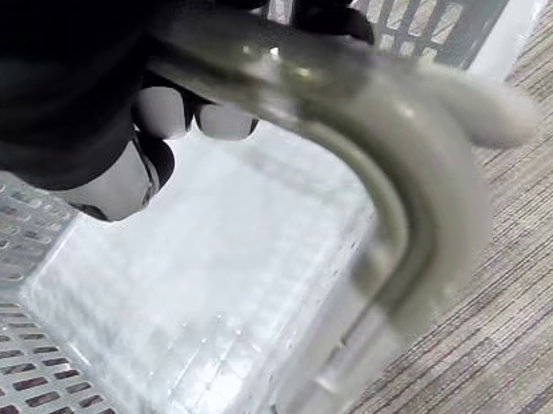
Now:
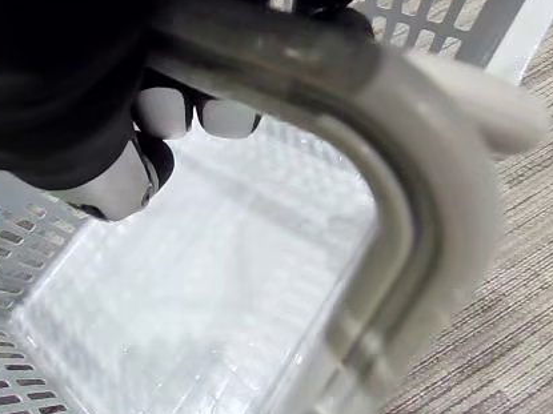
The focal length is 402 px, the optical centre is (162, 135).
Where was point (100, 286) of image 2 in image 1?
[96, 284]
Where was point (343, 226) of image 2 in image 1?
[323, 201]
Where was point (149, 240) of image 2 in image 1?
[139, 234]
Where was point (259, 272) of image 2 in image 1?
[247, 253]
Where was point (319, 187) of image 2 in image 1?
[297, 164]
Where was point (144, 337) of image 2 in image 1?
[143, 328]
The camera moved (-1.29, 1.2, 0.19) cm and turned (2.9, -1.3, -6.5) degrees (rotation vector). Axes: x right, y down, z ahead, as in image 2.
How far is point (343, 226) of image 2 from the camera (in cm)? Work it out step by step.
In image 1: (323, 201)
Lens distortion: small
With the camera's turn undone = (323, 201) rotated by (-2.9, 1.3, 6.5) degrees = (326, 242)
Parallax in x = 326 - 343 = -17 px
Pixels from centre = 326 - 162 = 164 px
Depth = (focal length * move right - pixels from centre * move ahead) / parallax = (402 * (-1.29) - 164 * 0.19) / (-17) = (-518.58 - 31.16) / (-17) = -549.74 / (-17) = 32.3 cm
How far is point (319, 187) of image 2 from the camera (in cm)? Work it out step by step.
In image 1: (297, 164)
Lens distortion: small
With the camera's turn undone = (297, 164) rotated by (-2.9, 1.3, 6.5) degrees = (303, 201)
Parallax in x = 303 - 319 = -16 px
Pixels from centre = 303 - 162 = 141 px
Depth = (focal length * move right - pixels from centre * move ahead) / parallax = (402 * (-1.29) - 141 * 0.19) / (-16) = (-518.58 - 26.79) / (-16) = -545.37 / (-16) = 34.1 cm
